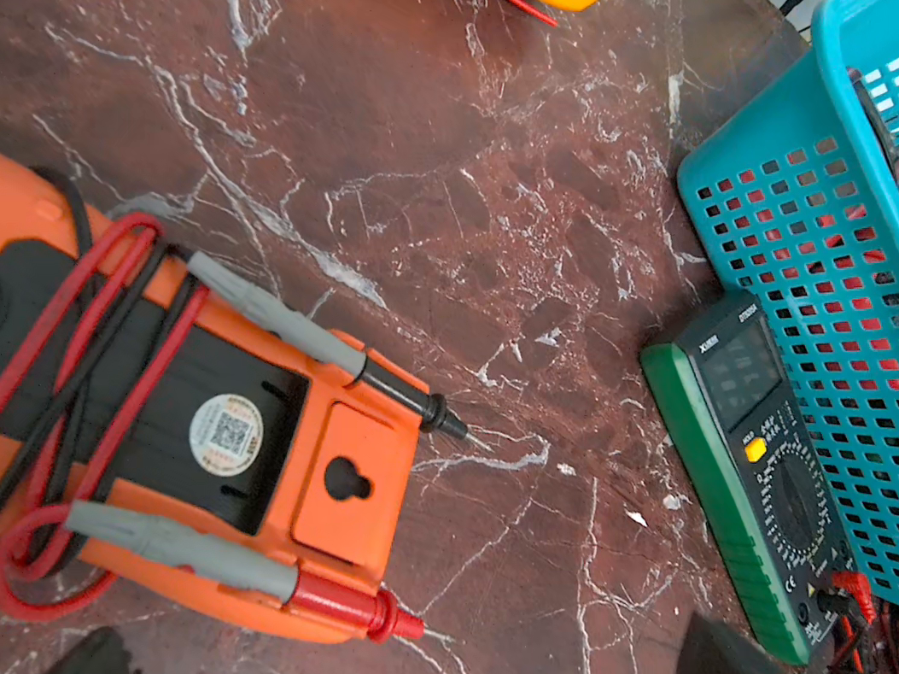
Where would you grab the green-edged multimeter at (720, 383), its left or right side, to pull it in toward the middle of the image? left
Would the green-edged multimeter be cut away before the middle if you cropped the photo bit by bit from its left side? no
